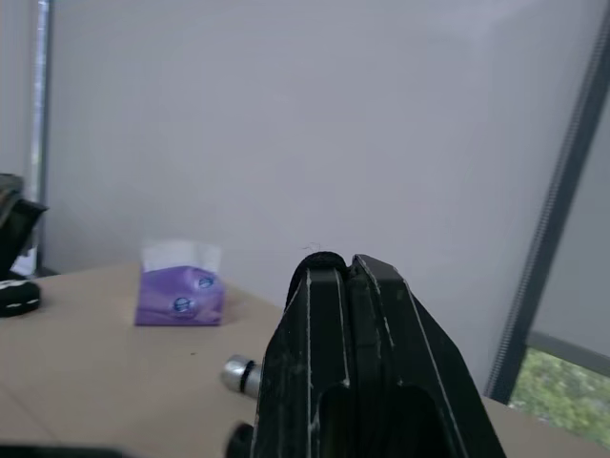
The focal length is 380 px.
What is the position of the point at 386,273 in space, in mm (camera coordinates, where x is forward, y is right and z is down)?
(79, 18, 9)

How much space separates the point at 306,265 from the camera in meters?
0.09

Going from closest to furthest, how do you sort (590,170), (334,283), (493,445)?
(493,445)
(334,283)
(590,170)

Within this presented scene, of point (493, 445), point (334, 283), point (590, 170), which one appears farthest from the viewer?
point (590, 170)

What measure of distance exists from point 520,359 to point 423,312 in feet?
2.05

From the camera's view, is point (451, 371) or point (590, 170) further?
point (590, 170)

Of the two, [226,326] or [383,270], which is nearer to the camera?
[383,270]

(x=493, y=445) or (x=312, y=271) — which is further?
(x=312, y=271)

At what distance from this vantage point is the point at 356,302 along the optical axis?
0.07 m

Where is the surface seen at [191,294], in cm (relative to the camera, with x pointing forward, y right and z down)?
(51.9, -15.2, 9.0)

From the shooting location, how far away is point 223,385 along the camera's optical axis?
0.42 metres

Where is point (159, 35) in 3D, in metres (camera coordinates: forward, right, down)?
(0.846, -0.321, -0.439)

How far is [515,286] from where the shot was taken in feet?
1.90

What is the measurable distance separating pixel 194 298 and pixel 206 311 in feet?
0.10

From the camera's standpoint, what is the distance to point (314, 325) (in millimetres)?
67

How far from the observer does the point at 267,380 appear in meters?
0.06

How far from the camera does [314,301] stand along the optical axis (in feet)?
0.24

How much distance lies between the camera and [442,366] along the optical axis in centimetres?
6.2

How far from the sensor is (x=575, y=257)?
1.762ft

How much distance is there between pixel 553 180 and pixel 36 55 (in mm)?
1219

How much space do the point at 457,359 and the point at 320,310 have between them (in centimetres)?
2.5

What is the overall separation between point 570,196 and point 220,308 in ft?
1.74
